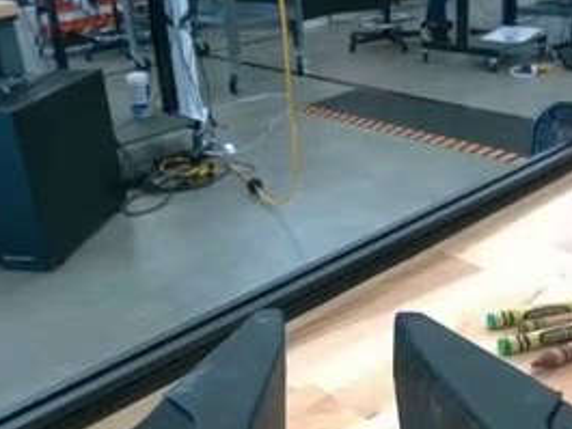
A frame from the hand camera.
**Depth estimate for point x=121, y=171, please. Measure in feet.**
9.0 feet.

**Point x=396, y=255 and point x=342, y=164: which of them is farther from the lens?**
I'd go with point x=342, y=164.

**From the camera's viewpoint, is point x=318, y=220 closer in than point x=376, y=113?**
Yes

